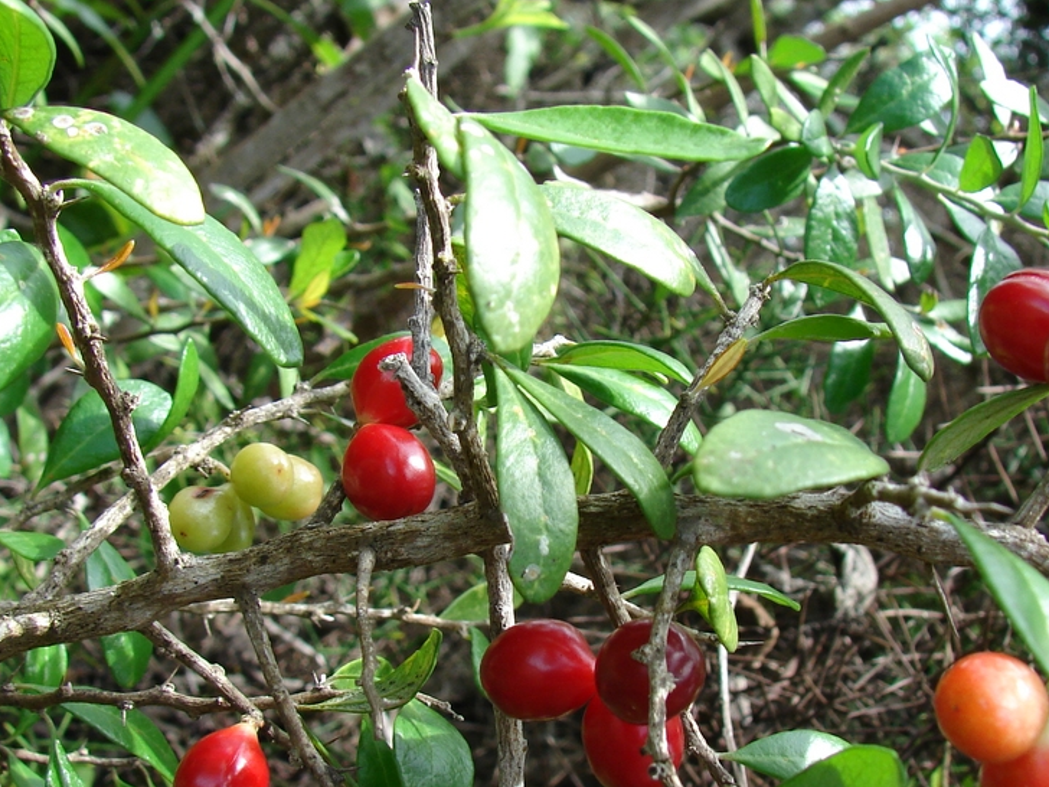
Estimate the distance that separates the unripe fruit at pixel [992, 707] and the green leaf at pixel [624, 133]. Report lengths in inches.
3 inches.

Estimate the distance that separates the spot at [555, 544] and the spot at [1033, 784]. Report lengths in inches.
2 inches.

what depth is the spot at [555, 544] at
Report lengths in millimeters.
136 millimeters.

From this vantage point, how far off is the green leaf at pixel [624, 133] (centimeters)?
14 centimeters.

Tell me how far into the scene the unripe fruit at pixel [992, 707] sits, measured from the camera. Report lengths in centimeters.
14 centimeters.

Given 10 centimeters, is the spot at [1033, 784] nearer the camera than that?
No.

